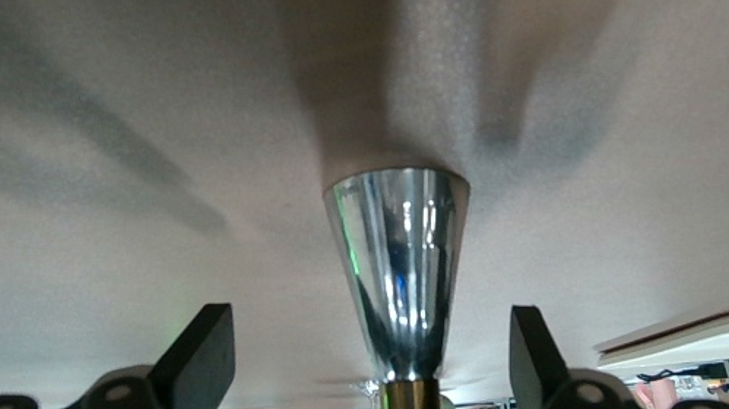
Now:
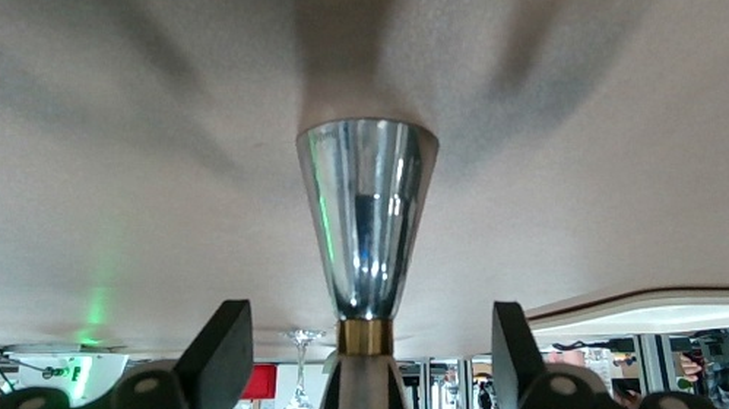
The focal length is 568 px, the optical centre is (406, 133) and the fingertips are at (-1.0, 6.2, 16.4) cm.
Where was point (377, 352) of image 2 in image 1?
out of view
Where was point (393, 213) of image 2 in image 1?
[428, 262]
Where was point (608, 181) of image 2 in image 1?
[660, 205]
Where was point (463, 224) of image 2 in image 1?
[514, 262]
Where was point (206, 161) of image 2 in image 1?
[238, 226]
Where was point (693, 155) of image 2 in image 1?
out of view
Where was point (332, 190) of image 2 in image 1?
[362, 245]
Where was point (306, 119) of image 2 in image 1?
[328, 175]
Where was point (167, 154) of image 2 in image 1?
[198, 223]
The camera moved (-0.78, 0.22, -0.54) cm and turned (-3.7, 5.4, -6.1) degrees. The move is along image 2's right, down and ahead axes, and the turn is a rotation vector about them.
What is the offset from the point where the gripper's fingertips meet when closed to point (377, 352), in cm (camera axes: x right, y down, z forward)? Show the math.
Match in image 1: out of view, so can't triangulate
Depth by eye ≈ 13.9 cm
Right of the camera = (x - centre x) * depth / focal length = (377 - 406) * 13.9 / 568 = -0.7 cm
Down from the camera = (y - centre y) * depth / focal length = (352 - 133) * 13.9 / 568 = 5.4 cm
Offset = (right, down, depth) - fingertips = (-0.7, 5.4, 13.9) - (-1.0, 6.2, 16.4) = (0.3, -0.8, -2.5) cm
Between the fingers? maybe
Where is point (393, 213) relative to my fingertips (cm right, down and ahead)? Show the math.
Match in image 1: (428, 262)
Lens distortion: small
Without the rotation = (428, 262) rotated by (3.7, -5.4, 6.1) degrees = (363, 223)
Shift in x = 363 - 393 = -30 px
Pixels from centre = 363 - 406 = -43 px
Depth = (focal length * move right - pixels from centre * move ahead) / shift = (568 * (-0.78) - (-43) * (-0.54)) / (-30) = (-443.04 - 23.22) / (-30) = -466.26 / (-30) = 15.5 cm
Right of the camera = (x - centre x) * depth / focal length = (393 - 406) * 15.5 / 568 = -0.4 cm
Down from the camera = (y - centre y) * depth / focal length = (213 - 133) * 15.5 / 568 = 2.2 cm
Offset = (right, down, depth) - fingertips = (-0.4, 2.2, 15.5) - (-1.0, 6.2, 16.4) = (0.6, -4.0, -0.9) cm
Between the fingers? no
